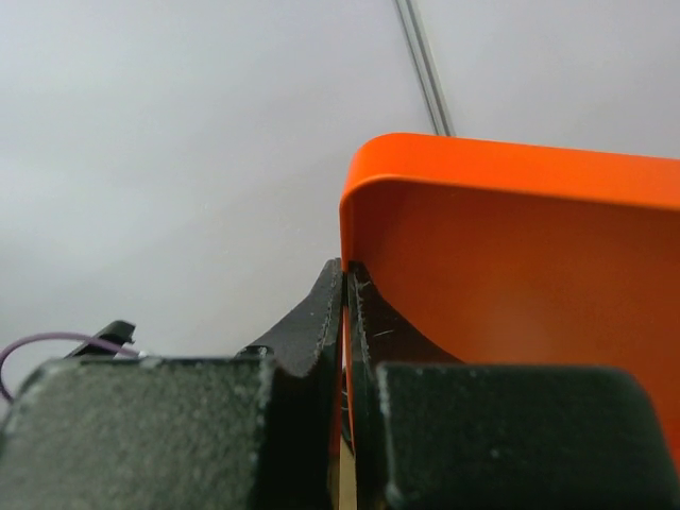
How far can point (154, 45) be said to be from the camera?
50.8 cm

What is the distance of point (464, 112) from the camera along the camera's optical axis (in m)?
0.616

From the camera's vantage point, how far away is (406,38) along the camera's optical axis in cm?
57.7

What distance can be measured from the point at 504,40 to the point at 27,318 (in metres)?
0.751

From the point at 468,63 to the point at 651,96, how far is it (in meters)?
0.230

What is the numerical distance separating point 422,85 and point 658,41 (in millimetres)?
279

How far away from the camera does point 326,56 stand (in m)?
0.557

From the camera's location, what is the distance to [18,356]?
58.7cm

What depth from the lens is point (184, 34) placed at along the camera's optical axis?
20.15 inches

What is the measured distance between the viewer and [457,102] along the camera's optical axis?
0.612 meters

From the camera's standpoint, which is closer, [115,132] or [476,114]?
[115,132]

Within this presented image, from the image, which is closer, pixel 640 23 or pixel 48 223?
pixel 640 23

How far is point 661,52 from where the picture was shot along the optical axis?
48.1 centimetres

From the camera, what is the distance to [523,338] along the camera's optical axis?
0.668 ft

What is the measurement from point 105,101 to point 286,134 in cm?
22.8

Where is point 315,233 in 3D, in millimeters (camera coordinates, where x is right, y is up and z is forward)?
(-44, 38, 624)

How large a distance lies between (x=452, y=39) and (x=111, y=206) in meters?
0.517

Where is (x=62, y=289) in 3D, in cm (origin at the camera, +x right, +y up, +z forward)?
(-39.2, -4.3, 57.0)

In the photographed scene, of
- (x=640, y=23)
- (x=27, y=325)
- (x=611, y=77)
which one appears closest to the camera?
(x=640, y=23)

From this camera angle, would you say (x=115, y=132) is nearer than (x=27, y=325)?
Yes

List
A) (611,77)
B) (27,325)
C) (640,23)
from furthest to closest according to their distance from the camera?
(27,325) → (611,77) → (640,23)

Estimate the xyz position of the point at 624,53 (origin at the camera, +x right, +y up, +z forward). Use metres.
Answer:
(0.336, 0.246, 0.494)

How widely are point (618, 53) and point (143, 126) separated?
0.597 meters
